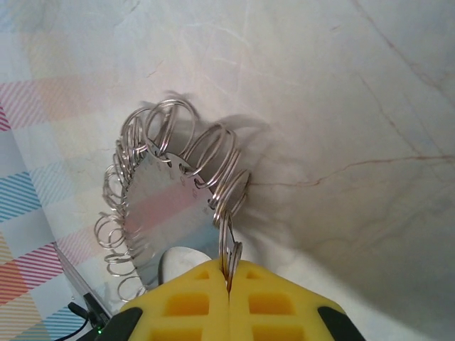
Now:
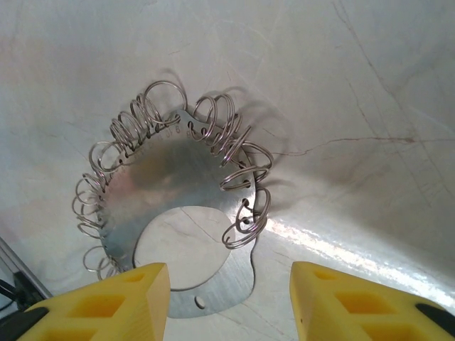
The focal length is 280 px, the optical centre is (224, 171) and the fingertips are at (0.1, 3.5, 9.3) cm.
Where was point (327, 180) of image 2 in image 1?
[355, 219]
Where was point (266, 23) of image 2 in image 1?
[236, 16]
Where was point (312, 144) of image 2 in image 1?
[325, 171]
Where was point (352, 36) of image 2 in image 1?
[353, 7]
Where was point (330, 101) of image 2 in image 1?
[338, 110]
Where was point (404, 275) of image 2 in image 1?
out of view
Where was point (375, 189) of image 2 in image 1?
[431, 233]
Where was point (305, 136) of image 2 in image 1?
[313, 160]
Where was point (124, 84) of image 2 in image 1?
[118, 116]
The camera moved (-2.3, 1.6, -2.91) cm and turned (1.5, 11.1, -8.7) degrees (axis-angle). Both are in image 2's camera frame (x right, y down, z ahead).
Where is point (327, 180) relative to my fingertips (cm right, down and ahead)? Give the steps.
Match in image 1: (355, 219)
Lens distortion: small
Without the rotation = (355, 219) rotated by (-1.5, -11.1, 8.7) degrees = (286, 237)
Disparity in y = 237 − 180 = 57 px
Pixels from centre = 237 − 171 = 66 px
Depth = (focal length × move down − pixels from centre × move ahead) / disparity = (280 × 1.6 − 66 × (-2.91)) / 57 = (448 − (-192.06)) / 57 = 640.06 / 57 = 11.2 cm
Right of the camera = (x − centre x) × depth / focal length = (327 − 224) × 11.2 / 280 = 4.1 cm
Down from the camera = (y − centre y) × depth / focal length = (180 − 171) × 11.2 / 280 = 0.4 cm
From the fingertips = (right, down, depth) − fingertips = (4.1, 0.4, 11.2) − (0.1, 3.5, 9.3) = (4.0, -3.1, 1.9) cm
Would the fingertips close on that exact spot? no
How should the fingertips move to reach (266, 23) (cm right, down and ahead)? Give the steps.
Match in image 1: (236, 16)
Lens distortion: small
Without the rotation = (236, 16) rotated by (-1.5, -11.1, 8.7) degrees = (205, 25)
Disparity in x = 205 − 266 = -61 px
Pixels from centre = 205 − 224 = -19 px
Depth = (focal length × move right − pixels from centre × move ahead) / disparity = (280 × (-2.3) − (-19) × (-2.91)) / (-61) = (-644 − 55.29) / (-61) = -699.29 / (-61) = 11.5 cm
Right of the camera = (x − centre x) × depth / focal length = (266 − 224) × 11.5 / 280 = 1.7 cm
Down from the camera = (y − centre y) × depth / focal length = (23 − 171) × 11.5 / 280 = -6.1 cm
From the fingertips = (right, down, depth) − fingertips = (1.7, -6.1, 11.5) − (0.1, 3.5, 9.3) = (1.6, -9.6, 2.2) cm
Would the fingertips close on that exact spot? no
